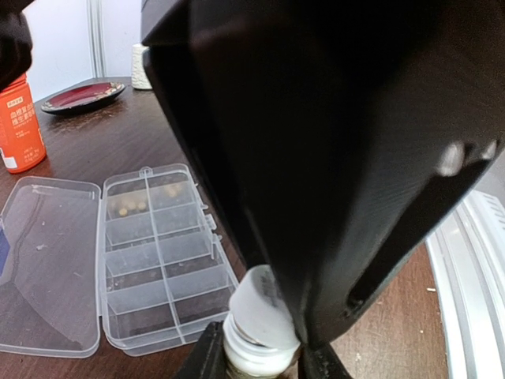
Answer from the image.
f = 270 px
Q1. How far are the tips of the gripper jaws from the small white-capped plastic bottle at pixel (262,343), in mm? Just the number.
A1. 29

